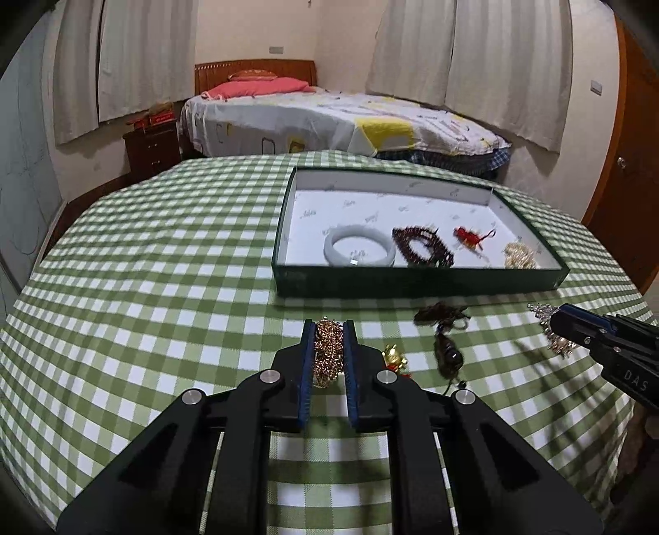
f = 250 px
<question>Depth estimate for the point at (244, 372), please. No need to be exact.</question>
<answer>Its depth is about 0.15 m.</answer>
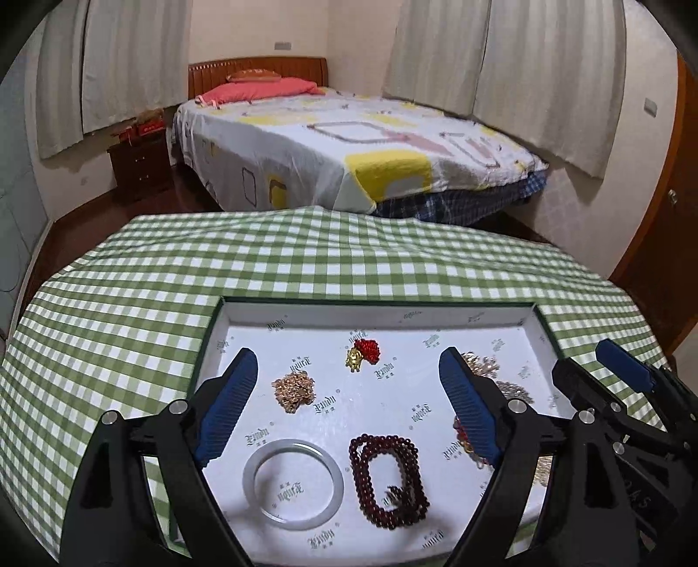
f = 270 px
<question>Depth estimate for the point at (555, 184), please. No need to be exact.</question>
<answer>Its depth is about 1.16 m.</answer>
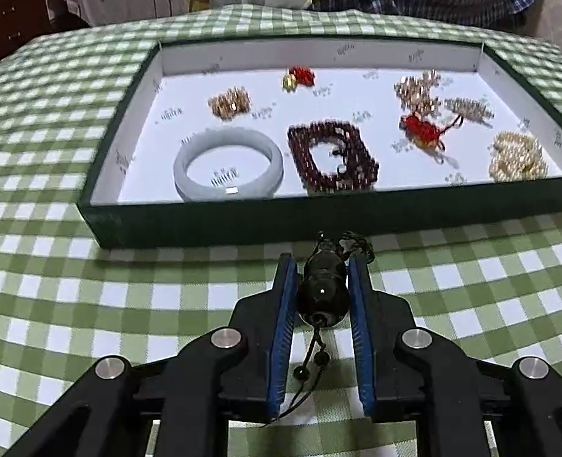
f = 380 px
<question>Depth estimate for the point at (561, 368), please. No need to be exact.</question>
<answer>Its depth is about 0.14 m.</answer>
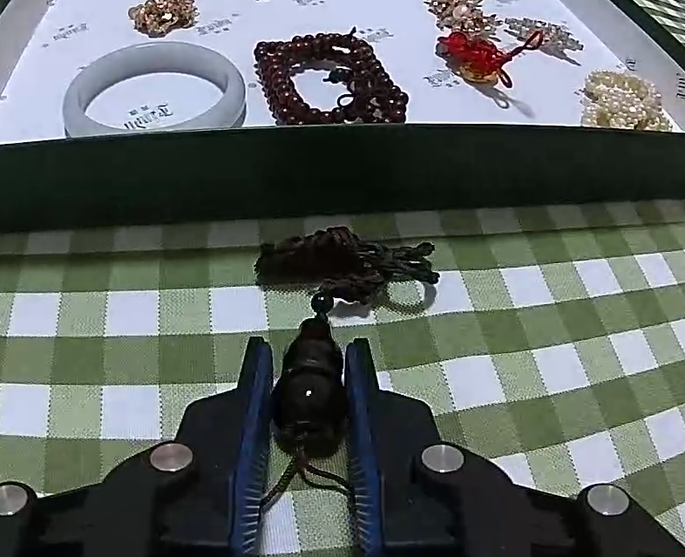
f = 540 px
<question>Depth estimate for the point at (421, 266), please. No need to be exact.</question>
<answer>Its depth is about 0.15 m.</answer>
